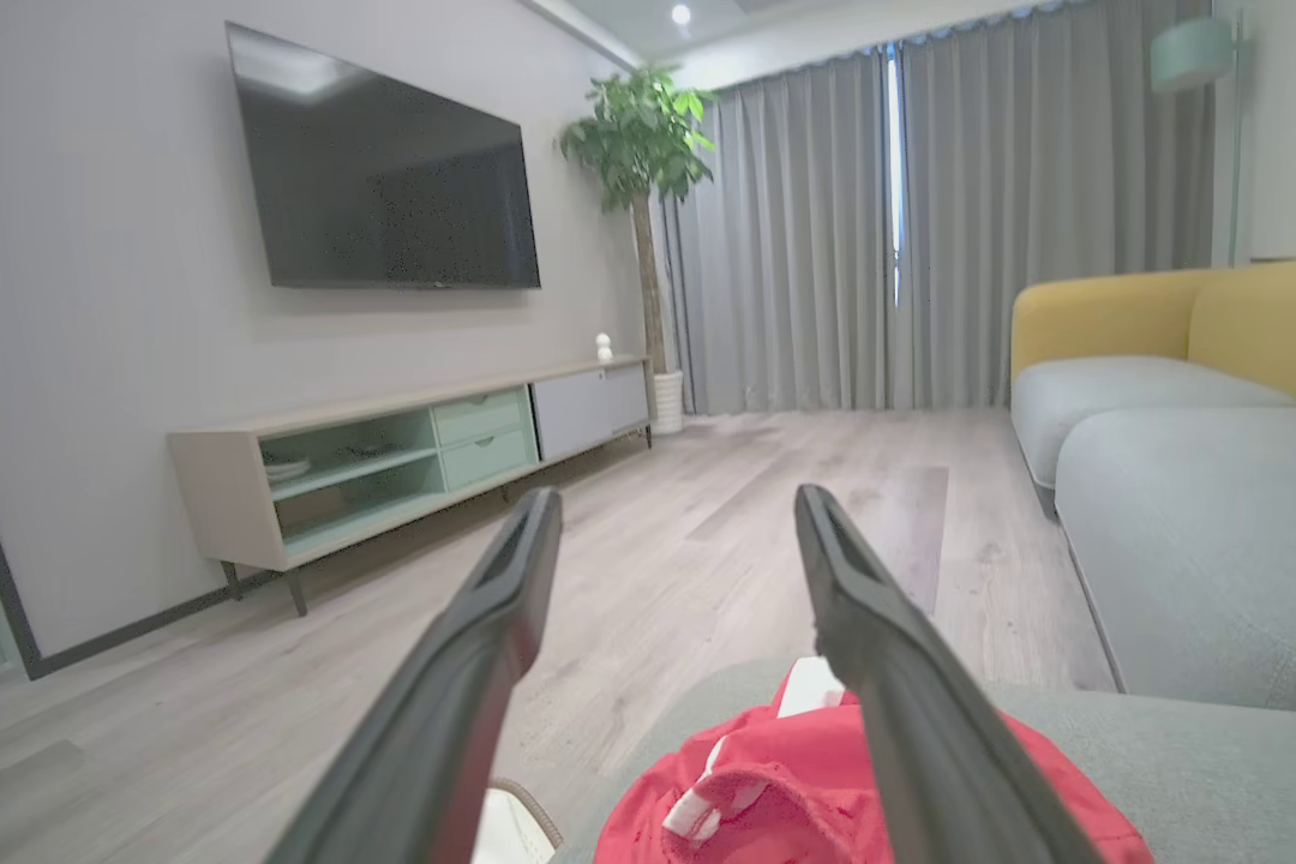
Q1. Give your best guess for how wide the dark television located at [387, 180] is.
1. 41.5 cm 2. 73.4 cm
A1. 2

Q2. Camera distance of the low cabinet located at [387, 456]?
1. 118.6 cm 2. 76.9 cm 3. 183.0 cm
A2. 3

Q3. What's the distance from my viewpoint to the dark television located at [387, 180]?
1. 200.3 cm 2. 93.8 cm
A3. 1

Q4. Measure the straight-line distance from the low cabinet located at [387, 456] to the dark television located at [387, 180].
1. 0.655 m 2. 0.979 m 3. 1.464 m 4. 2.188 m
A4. 2

